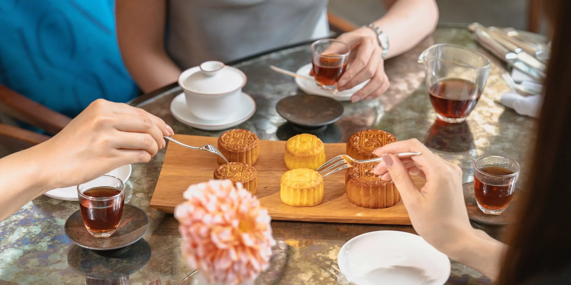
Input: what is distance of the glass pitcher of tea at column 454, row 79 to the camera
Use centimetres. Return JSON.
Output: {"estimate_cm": 111}
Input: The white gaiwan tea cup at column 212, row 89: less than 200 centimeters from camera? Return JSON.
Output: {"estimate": true}
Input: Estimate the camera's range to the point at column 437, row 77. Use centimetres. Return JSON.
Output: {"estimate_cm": 113}
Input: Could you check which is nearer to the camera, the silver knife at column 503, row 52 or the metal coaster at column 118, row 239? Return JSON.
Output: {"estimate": "metal coaster"}
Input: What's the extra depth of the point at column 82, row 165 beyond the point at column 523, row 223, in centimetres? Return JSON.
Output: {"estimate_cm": 17}
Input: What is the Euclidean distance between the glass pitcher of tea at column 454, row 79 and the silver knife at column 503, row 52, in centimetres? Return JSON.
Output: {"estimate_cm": 18}
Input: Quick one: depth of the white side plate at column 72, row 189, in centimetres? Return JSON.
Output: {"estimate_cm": 94}
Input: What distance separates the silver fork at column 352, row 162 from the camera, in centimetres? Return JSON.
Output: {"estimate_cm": 98}
